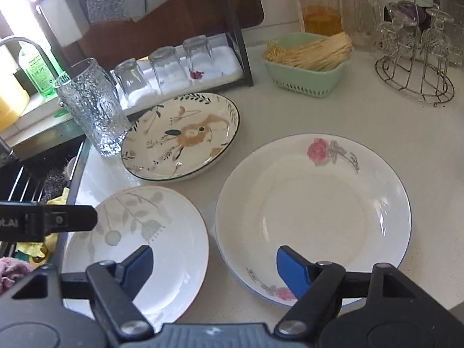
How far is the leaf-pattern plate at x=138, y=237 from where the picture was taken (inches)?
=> 12.2
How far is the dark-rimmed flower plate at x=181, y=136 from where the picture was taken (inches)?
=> 15.8
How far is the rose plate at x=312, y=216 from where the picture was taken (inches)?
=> 10.7
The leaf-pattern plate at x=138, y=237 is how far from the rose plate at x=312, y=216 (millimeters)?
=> 201
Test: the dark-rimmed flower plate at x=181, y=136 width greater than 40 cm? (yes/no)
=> no
